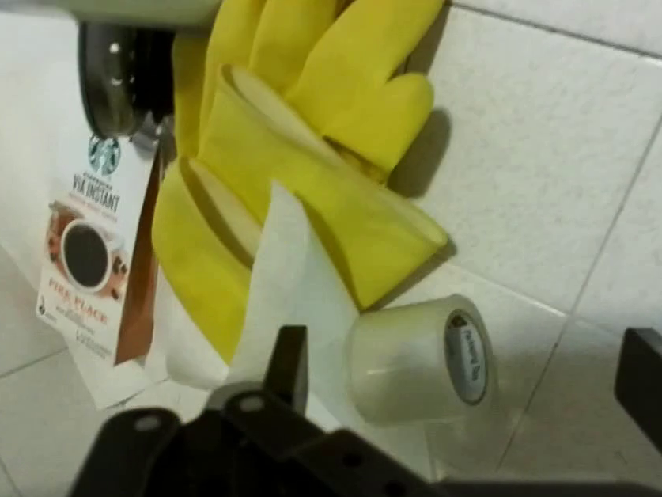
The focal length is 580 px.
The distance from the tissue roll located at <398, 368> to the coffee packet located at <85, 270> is 25.0cm.
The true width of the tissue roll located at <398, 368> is 7.0cm.
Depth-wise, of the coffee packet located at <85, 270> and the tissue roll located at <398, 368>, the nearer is the tissue roll.
